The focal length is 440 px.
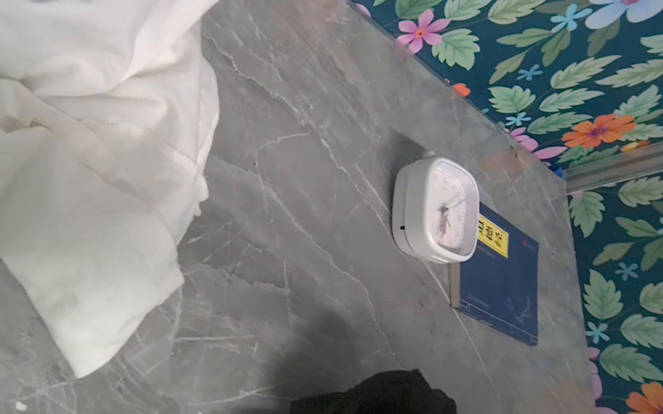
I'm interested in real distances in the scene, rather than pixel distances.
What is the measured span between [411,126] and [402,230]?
140 mm

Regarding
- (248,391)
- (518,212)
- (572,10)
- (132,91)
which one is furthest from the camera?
(518,212)

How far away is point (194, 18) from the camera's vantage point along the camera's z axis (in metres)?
0.246

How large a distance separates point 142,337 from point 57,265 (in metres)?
0.078

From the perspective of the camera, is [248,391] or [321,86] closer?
[248,391]

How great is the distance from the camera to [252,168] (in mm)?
345

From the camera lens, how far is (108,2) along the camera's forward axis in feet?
0.603

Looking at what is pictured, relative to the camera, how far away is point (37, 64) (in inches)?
7.30

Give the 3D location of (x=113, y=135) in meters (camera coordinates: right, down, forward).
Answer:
(-0.125, -0.039, 0.230)

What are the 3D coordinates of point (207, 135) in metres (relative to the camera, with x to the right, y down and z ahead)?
(-0.091, -0.048, 0.304)

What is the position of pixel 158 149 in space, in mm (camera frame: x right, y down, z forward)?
(-99, -31, 234)

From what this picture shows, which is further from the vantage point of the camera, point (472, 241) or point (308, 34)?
point (472, 241)

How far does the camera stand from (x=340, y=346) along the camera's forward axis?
37.1cm

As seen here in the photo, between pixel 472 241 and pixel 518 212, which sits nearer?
pixel 472 241

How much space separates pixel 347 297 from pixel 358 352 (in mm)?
46

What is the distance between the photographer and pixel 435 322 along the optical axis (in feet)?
1.605

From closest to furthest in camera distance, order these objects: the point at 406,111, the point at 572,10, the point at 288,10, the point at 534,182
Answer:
1. the point at 288,10
2. the point at 406,111
3. the point at 572,10
4. the point at 534,182

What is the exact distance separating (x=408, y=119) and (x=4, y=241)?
1.472 feet

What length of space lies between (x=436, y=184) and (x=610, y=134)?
0.480m

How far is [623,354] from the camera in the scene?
2.673 ft

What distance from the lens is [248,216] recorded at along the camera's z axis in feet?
1.082

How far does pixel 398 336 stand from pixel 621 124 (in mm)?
560

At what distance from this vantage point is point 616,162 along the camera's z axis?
2.888 ft
